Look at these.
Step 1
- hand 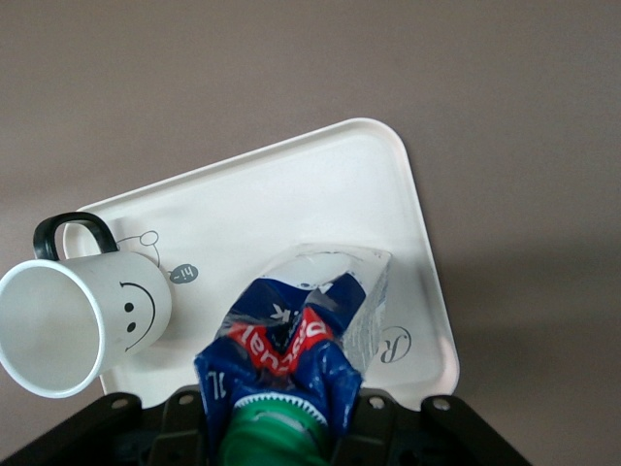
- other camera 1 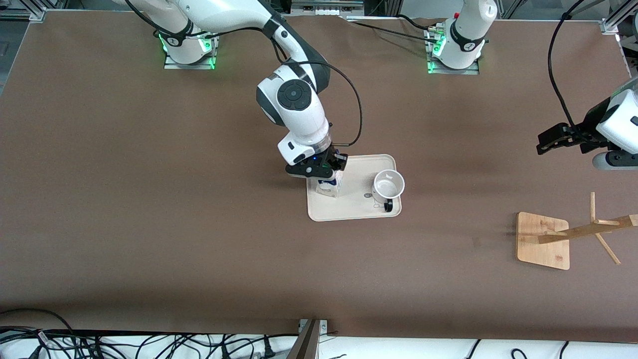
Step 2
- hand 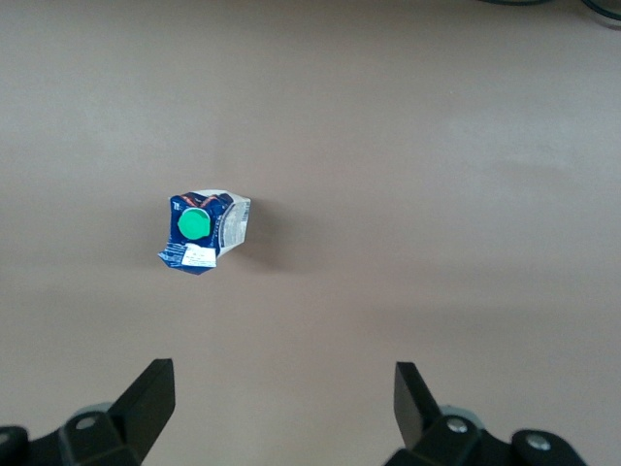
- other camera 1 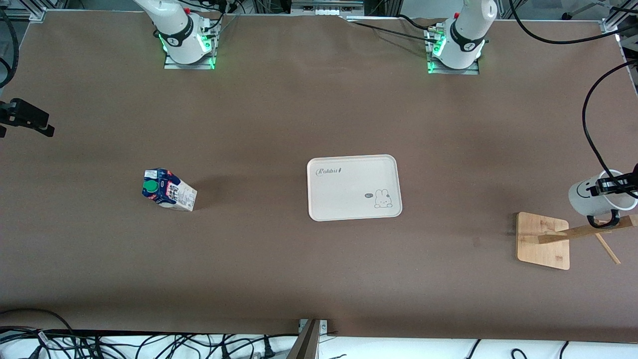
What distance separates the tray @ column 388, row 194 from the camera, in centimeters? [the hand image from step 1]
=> 27.6
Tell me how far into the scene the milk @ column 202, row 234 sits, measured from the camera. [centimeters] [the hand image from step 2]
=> 39.8
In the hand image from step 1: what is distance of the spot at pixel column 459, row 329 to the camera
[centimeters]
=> 27.8
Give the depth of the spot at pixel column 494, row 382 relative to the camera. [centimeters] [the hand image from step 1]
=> 27.5
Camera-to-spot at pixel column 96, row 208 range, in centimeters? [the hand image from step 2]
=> 58.7
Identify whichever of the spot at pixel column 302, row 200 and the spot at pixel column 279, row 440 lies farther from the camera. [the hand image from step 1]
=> spot at pixel column 302, row 200
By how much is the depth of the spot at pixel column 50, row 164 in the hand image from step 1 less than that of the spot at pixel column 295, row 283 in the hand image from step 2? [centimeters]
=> 26.6
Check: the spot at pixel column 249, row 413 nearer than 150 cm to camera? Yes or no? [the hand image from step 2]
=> Yes
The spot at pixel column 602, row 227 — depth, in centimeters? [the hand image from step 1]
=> 25.2
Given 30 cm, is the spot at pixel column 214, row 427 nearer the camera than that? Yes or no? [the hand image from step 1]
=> Yes
